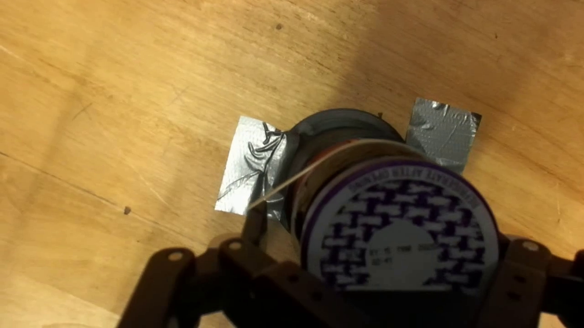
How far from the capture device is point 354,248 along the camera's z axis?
0.108 m

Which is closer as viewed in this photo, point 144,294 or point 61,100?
point 144,294

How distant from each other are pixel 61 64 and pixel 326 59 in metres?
0.181

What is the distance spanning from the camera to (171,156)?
23.9cm

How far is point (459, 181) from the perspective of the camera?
0.106 meters

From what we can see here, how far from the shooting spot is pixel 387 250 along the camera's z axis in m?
0.109

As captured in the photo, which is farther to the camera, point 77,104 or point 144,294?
point 77,104

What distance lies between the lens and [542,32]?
0.760 ft

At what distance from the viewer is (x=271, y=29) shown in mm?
228

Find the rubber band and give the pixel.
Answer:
(292, 181)

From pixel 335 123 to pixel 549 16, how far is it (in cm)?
16.4

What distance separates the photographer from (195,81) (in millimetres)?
232

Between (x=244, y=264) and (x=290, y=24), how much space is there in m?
0.178

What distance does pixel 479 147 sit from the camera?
0.796 feet

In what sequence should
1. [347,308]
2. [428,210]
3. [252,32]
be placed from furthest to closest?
[252,32] → [428,210] → [347,308]

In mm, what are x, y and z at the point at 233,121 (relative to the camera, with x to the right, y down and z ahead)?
(-42, -31, 236)

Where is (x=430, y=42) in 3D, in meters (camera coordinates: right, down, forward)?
(0.094, -0.085, 0.231)

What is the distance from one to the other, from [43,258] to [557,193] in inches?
15.05
